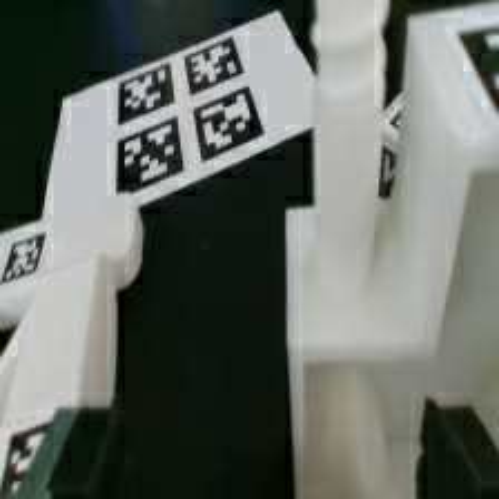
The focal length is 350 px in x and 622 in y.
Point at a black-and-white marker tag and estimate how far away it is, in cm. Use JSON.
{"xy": [219, 63], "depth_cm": 31.1}
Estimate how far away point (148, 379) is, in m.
0.173
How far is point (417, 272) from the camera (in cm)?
8.2
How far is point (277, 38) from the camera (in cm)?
31.7
